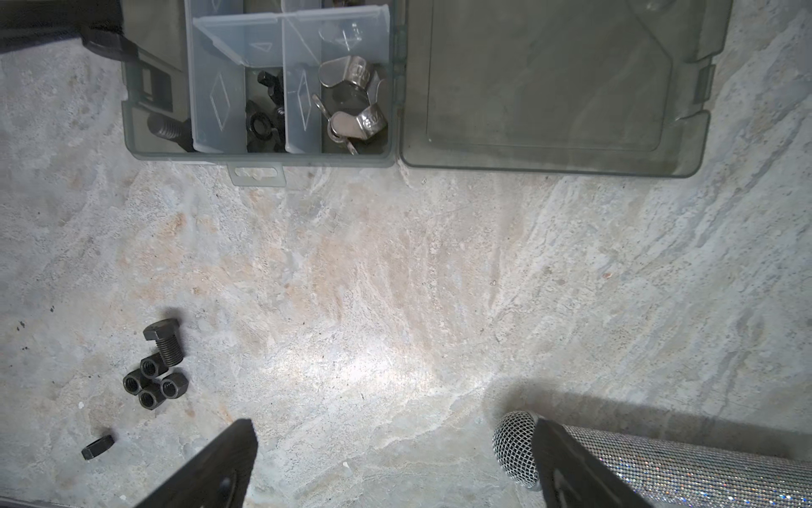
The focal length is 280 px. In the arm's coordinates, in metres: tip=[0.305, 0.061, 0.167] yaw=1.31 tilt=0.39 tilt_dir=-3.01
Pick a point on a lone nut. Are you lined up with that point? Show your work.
Lone nut: at (97, 447)
Going straight down, the gripper lands at: (417, 313)
Gap right in the picture ≈ -0.338 m
Gap up in the picture ≈ -0.143 m
Picture right, in the arm's axes = (cos(yaw), sin(yaw)) = (cos(1.31), sin(1.31)) = (0.258, 0.966)
Picture up, in the arm's axes = (-sin(yaw), cos(yaw)) = (-0.966, 0.258)
Move = gap right × picture right + gap up × picture up = -0.338 × (0.258, 0.966) + (-0.143) × (-0.966, 0.258) = (0.051, -0.363) m
Goal = tip + move = (0.305, 0.061) + (0.051, -0.363) = (0.356, -0.302) m
Length of the move = √(0.051² + (-0.363)²) = 0.367 m
Lined up (within 0.02 m)? 0.367 ≥ 0.02, so no
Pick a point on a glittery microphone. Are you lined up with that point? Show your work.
Glittery microphone: at (659, 465)
Going straight down, the gripper lands at: (417, 313)
Gap right in the picture ≈ 0.175 m
Gap up in the picture ≈ -0.089 m
Picture right, in the arm's axes = (cos(yaw), sin(yaw)) = (cos(1.31), sin(1.31)) = (0.258, 0.966)
Picture up, in the arm's axes = (-sin(yaw), cos(yaw)) = (-0.966, 0.258)
Move = gap right × picture right + gap up × picture up = 0.175 × (0.258, 0.966) + (-0.089) × (-0.966, 0.258) = (0.131, 0.146) m
Goal = tip + move = (0.305, 0.061) + (0.131, 0.146) = (0.436, 0.207) m
Length of the move = √(0.131² + 0.146²) = 0.196 m
Lined up (within 0.02 m)? 0.196 ≥ 0.02, so no
